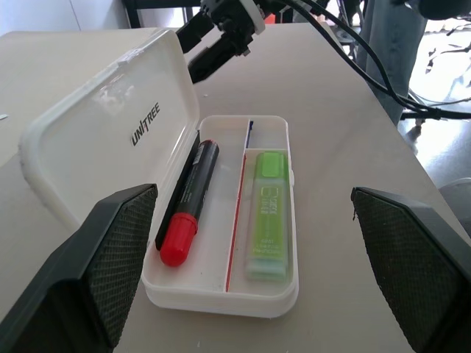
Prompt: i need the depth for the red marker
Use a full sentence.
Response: Measured from the camera, the red marker is 0.175 meters away.

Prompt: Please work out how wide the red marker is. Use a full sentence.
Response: To grasp the red marker, the gripper must open about 0.016 meters.

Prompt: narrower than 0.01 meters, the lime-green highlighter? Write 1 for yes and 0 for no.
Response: 0

